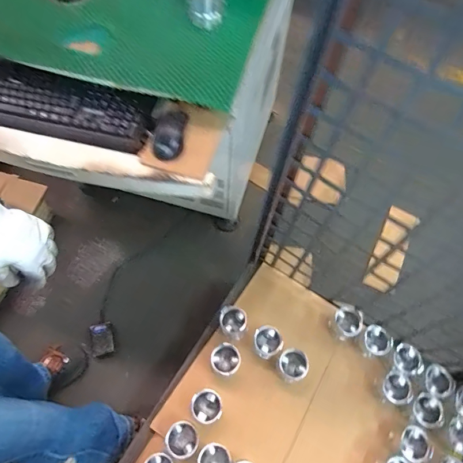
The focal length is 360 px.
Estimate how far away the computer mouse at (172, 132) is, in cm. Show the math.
Edges: (173, 110), (164, 161)
Physical size ≈ 10.3 cm
Apparent size = √((173 − 164)² + (161 − 110)²) = 52 px
Depth = focal length × physical size ÷ apparent size = 360 × 10.3 ÷ 52 = 71.3 cm
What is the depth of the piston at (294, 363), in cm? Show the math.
Edges: (292, 348), (292, 382)
Physical size ≈ 9.2 cm
Apparent size = 382 − 348 = 34 px
Depth = focal length × physical size ÷ apparent size = 360 × 9.2 ÷ 34 = 97.4 cm
